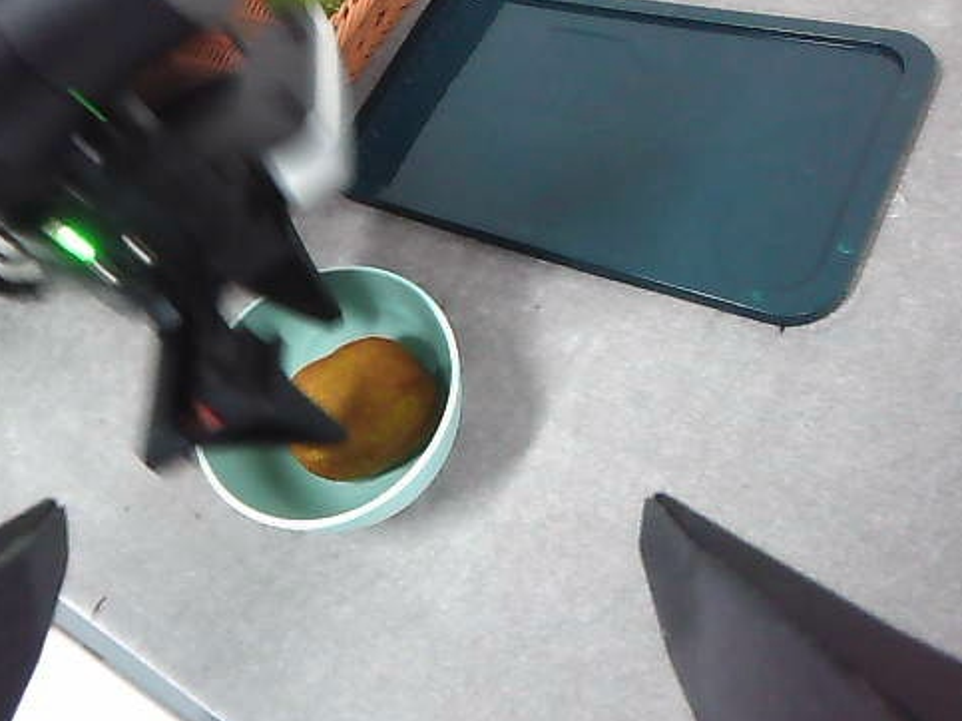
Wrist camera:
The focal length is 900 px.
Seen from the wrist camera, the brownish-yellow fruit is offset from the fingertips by 0.7 cm right.
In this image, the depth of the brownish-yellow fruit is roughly 38.1 cm.
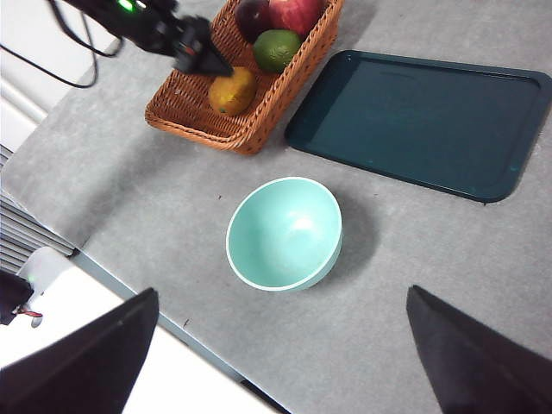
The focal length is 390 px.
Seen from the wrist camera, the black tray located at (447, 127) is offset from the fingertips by 17.7 cm right.
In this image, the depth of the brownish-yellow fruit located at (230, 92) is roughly 51.5 cm.
